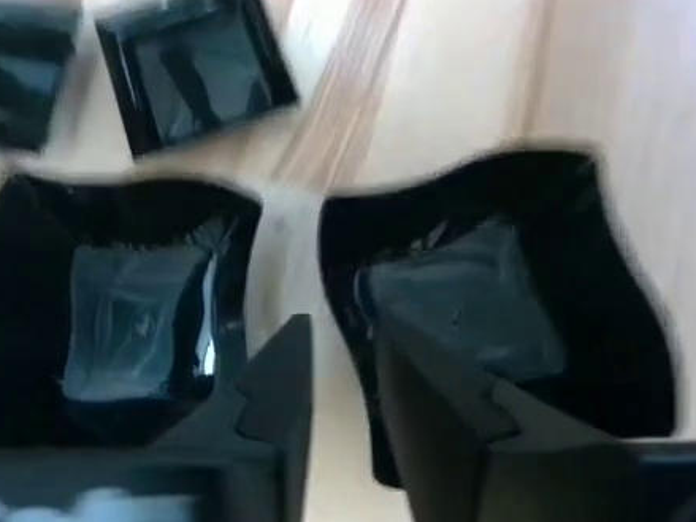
(1) Depth-wise, which is further back, the surface at (566, 438) or the surface at (666, 172)? Reply in plain English.
Solution: The farther one is the surface at (666, 172).
(2) distance the surface at (53, 359) and the surface at (281, 38)
In millimetres, please. Roughly is fine. Reply in plain English.
Solution: That's roughly 145 millimetres.
(3) Distance of the surface at (666, 172) relative to the surface at (439, 115) in millimetres? Roughly is fine. Reply in plain English.
Solution: Somewhere around 83 millimetres.
(4) Determine whether the surface at (53, 359) is positioned farther from the camera than the surface at (281, 38).
Solution: no
